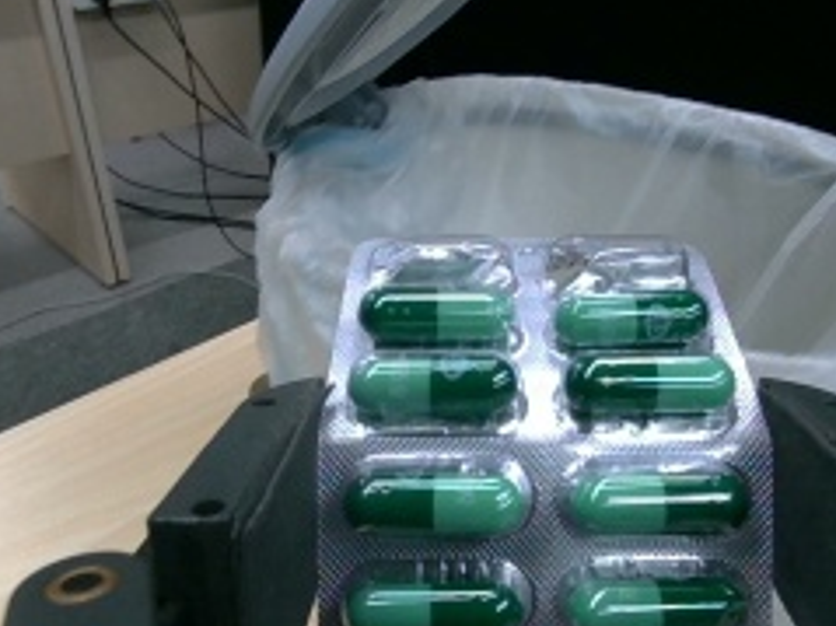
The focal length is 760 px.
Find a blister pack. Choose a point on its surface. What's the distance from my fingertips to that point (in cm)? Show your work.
Where the fingertips would meet: pixel (544, 428), depth ≈ 11.4 cm
Blister pack: pixel (547, 452), depth ≈ 8.8 cm
Forward = object depth - fingertip depth = 8.8 - 11.4 = -2.6 cm
Right of the fingertips ≈ -0.2 cm
Down from the fingertips ≈ 0.1 cm
Straight-line distance = √(forward² + right² + down²) = √((-2.6)² + (-0.2)² + 0.1²) = 2.6 cm
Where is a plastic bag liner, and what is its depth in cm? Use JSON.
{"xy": [519, 159], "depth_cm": 33.3}
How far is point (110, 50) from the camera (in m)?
1.497
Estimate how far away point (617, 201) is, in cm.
33.7
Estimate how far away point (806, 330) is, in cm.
30.6
